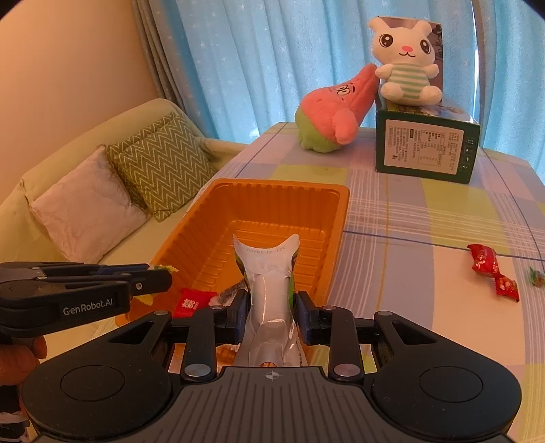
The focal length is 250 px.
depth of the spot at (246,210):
409 mm
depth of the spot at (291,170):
514 mm
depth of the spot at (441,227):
334 mm
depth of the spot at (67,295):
92 mm
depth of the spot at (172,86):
1210 mm
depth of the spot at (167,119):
1081 mm
